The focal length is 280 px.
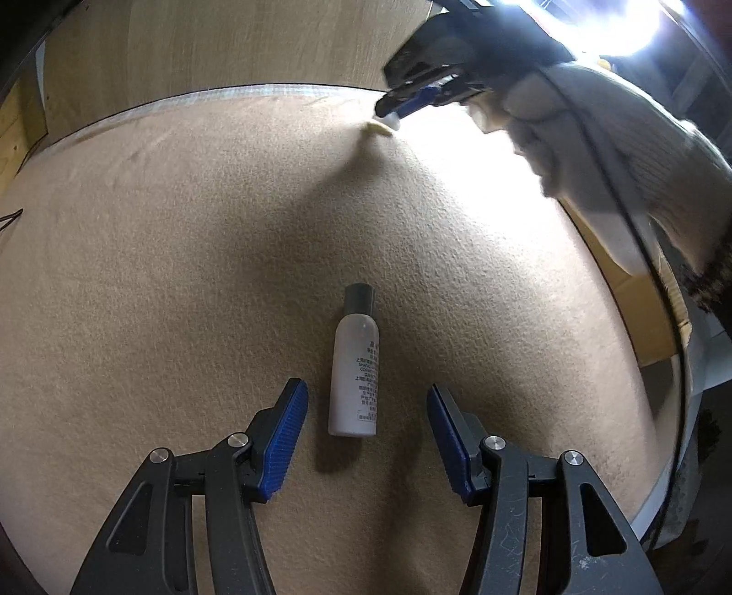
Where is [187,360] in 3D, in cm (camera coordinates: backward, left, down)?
(-12.3, 9.3, 2.6)

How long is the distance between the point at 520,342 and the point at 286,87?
390 millimetres

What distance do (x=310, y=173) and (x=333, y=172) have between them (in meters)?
0.019

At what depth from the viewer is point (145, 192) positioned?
0.513ft

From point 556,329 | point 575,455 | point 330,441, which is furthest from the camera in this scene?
point 556,329

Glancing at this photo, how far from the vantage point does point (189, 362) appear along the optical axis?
123 millimetres

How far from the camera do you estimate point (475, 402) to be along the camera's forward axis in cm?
15.1

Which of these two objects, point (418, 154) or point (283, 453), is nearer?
point (283, 453)

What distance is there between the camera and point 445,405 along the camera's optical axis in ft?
0.319

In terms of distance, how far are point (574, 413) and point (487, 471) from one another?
163 millimetres

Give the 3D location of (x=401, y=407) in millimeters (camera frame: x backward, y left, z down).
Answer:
(-141, -18, 50)

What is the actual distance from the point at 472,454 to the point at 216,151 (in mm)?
270

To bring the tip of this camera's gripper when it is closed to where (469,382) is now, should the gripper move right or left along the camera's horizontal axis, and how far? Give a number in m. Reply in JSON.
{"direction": "right", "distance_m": 0.061}

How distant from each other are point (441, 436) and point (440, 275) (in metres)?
0.117

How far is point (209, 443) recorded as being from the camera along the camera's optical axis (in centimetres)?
11.0

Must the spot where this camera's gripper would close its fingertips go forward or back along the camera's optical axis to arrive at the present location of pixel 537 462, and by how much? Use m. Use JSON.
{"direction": "back", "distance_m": 0.063}

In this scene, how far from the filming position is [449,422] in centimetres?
8.7

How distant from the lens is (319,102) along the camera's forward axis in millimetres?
257

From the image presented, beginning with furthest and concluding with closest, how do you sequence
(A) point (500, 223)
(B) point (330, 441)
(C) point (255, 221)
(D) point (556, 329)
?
(A) point (500, 223), (D) point (556, 329), (C) point (255, 221), (B) point (330, 441)

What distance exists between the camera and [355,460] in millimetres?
124

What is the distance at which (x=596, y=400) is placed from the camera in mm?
176

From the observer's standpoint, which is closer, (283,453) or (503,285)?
(283,453)

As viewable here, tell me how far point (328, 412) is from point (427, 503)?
73 mm

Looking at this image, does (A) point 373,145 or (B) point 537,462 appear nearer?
(B) point 537,462

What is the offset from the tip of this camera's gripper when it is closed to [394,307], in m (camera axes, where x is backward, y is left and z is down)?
(-0.035, -0.017, -0.037)

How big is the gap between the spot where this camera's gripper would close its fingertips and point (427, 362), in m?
0.043

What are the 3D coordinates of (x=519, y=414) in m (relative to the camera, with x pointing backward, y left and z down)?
(-0.154, -0.099, 0.067)
